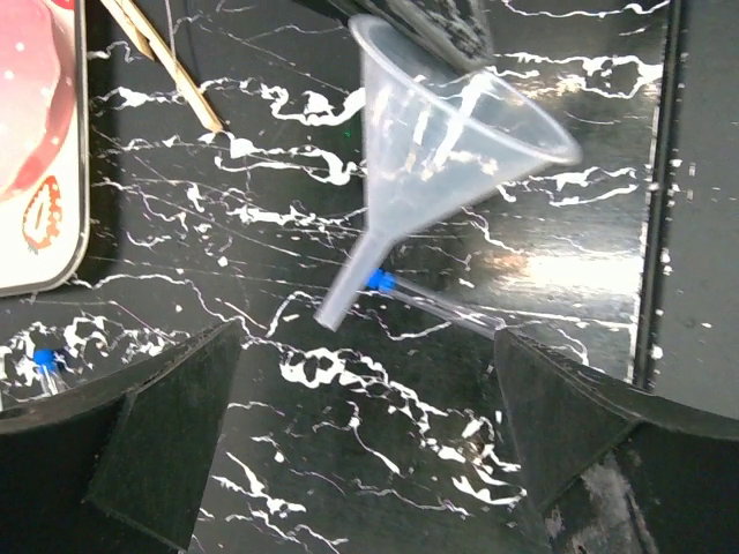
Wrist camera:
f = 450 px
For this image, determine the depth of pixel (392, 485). 0.268 metres
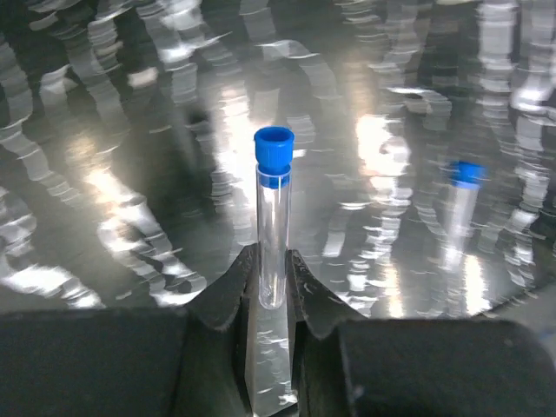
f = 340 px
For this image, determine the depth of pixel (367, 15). 0.192 metres
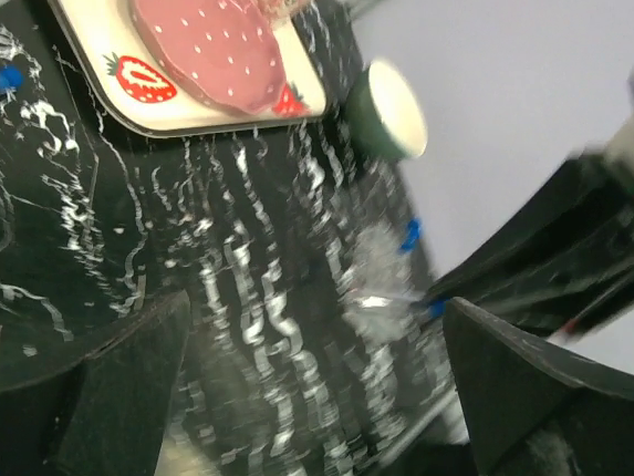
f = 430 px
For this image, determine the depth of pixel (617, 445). 0.062 metres
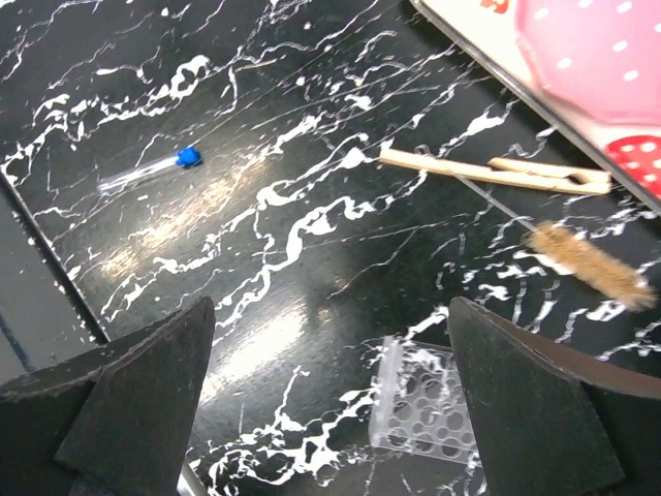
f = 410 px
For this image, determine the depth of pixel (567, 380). 0.073 metres
